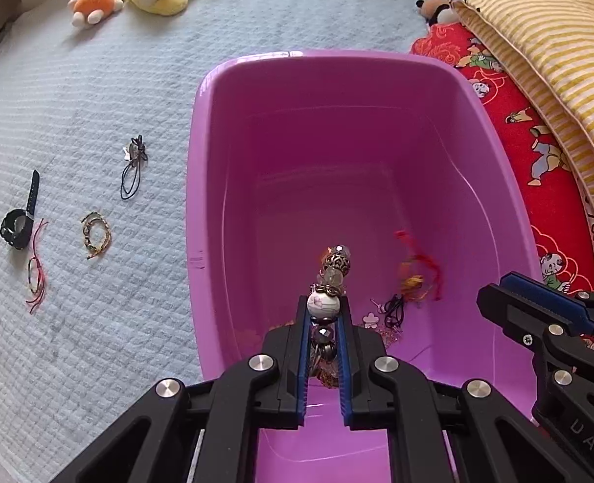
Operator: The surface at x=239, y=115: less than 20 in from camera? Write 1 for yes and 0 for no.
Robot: 1
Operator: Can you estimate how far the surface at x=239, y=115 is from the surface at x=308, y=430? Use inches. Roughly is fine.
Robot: approximately 13 in
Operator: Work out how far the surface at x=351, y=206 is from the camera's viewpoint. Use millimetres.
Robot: approximately 383 mm
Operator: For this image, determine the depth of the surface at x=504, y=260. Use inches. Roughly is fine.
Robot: approximately 8 in
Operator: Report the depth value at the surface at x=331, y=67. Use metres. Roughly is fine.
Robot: approximately 0.23 m
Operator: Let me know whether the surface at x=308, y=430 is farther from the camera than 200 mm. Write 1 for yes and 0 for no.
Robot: 1
